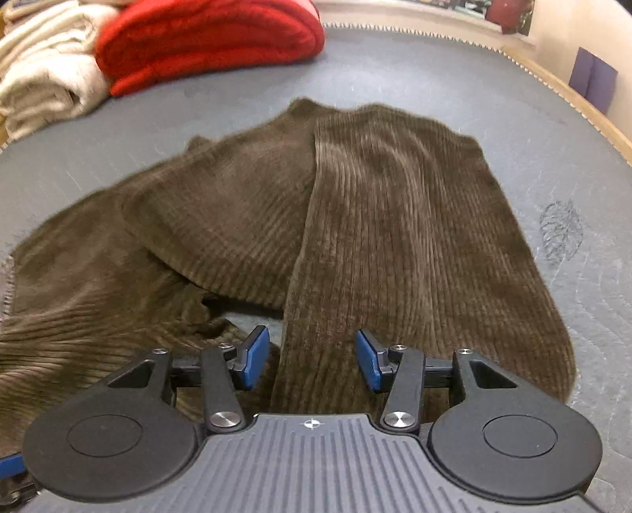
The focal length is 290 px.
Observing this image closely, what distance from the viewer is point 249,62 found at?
546 mm

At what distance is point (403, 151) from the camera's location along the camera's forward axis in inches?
10.49

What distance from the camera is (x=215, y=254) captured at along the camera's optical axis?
0.178 m

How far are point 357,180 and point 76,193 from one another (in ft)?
1.265

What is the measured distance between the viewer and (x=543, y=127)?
382mm

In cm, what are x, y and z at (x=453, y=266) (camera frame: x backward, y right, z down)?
(-19.2, 10.1, -0.1)

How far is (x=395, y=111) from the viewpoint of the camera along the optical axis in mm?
315

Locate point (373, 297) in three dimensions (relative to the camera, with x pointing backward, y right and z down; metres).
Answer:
(-0.166, 0.036, 0.017)

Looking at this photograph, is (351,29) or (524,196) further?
(351,29)

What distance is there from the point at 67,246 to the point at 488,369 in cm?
36.2

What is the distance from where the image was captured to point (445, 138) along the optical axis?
0.938ft

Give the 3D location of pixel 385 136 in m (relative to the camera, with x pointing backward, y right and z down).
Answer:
(-0.279, 0.077, -0.139)

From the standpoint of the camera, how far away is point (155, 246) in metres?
0.183

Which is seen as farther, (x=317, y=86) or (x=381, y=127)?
(x=317, y=86)

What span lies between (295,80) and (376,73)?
0.171 m

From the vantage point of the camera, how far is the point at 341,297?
0.535 ft

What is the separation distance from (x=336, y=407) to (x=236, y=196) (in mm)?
160

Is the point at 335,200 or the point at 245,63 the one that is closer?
the point at 335,200

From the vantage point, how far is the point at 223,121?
37.4cm

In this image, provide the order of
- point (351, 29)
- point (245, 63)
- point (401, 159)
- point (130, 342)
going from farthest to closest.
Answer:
point (351, 29)
point (245, 63)
point (401, 159)
point (130, 342)

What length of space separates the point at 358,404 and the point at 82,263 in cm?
27.3

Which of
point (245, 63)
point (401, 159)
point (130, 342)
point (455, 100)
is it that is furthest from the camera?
point (245, 63)

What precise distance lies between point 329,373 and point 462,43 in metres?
1.371
